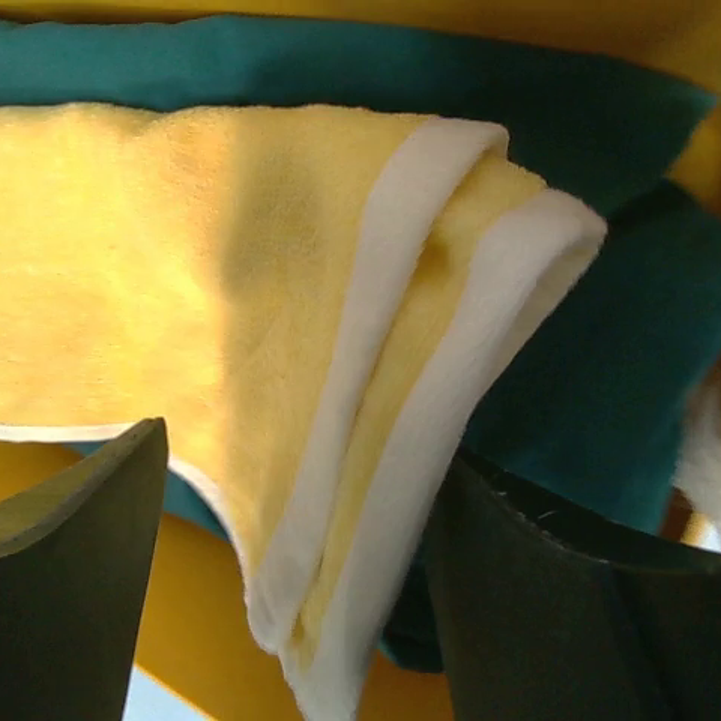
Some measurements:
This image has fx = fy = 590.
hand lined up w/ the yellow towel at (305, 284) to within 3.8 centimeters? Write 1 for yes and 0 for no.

1

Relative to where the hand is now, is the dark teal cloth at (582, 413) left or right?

right

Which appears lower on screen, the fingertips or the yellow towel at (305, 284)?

the fingertips

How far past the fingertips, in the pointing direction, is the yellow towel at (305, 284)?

2.4 centimeters

